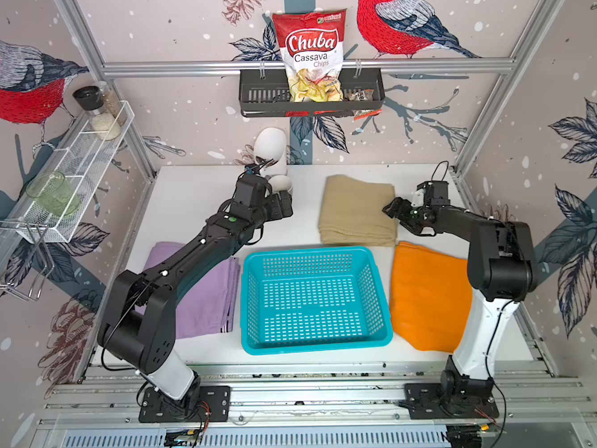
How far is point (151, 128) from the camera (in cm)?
112.9
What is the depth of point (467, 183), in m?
1.254
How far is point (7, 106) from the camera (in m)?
0.674
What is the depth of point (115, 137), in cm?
87.3
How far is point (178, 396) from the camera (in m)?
0.623
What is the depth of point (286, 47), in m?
0.830
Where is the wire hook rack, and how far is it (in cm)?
(1, 255), 59.6 cm
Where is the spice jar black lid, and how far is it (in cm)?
(89, 97), 80.1 cm
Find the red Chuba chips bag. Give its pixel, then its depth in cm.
(311, 43), 81.4 cm
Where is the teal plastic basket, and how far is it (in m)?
(290, 305), 0.904 m
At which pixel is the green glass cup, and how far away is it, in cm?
(52, 190), 70.6 cm
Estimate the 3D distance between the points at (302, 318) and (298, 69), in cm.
66.3
